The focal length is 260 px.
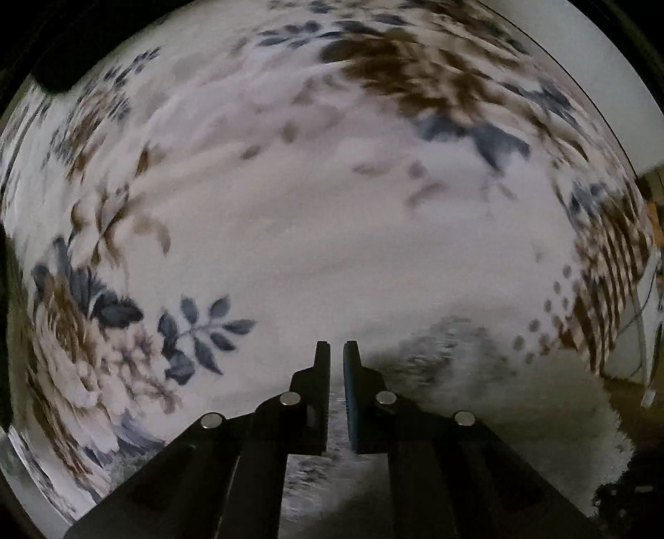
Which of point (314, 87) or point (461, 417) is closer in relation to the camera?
point (461, 417)

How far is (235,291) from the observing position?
5.65 inches

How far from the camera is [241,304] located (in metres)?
0.14

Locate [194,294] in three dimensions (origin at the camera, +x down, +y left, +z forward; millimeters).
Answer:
(10, 89, 144)

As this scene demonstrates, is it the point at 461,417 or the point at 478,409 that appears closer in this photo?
the point at 461,417

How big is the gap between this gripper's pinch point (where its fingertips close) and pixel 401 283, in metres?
0.05

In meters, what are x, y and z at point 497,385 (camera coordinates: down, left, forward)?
(0.067, -0.103, 0.126)

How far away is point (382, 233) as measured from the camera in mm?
142

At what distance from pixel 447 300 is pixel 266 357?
111 mm

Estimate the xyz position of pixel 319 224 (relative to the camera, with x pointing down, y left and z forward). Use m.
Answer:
(-0.032, 0.009, 0.145)

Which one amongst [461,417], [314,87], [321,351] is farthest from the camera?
[314,87]

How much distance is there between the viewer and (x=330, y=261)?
142mm

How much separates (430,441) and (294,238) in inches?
4.82

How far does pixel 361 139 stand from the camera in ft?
0.49

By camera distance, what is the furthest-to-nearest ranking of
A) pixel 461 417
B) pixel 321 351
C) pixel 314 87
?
pixel 314 87 > pixel 321 351 > pixel 461 417

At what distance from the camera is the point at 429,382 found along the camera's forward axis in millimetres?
132

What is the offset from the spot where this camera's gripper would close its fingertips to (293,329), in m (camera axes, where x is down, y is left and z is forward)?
(-0.007, 0.023, 0.009)

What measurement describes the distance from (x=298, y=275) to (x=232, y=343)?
0.189 ft

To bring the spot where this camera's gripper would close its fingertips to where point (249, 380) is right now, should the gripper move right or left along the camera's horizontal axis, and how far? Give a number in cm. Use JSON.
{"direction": "left", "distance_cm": 5.1}

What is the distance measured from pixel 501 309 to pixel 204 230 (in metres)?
0.19

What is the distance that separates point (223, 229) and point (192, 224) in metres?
0.03

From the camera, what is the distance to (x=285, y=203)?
0.15 metres

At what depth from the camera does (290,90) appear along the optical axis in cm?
15.7

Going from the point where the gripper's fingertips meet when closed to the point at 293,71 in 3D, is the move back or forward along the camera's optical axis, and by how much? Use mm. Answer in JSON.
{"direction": "forward", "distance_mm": 30}

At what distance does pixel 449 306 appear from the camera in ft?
0.45

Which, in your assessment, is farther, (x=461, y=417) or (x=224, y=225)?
(x=224, y=225)

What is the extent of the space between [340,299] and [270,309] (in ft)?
0.13
